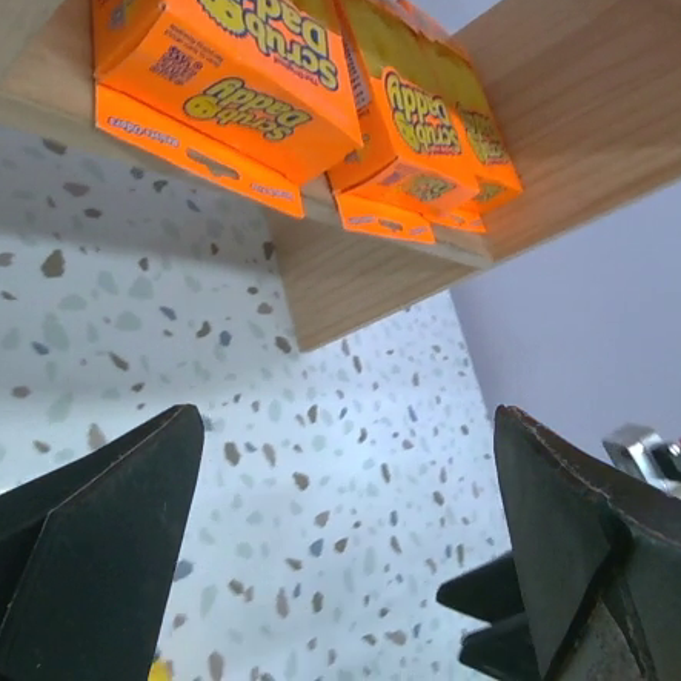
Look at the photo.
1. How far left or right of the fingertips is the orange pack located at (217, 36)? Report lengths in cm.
4.5 cm left
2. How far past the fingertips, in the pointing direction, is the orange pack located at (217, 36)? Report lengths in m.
0.124 m
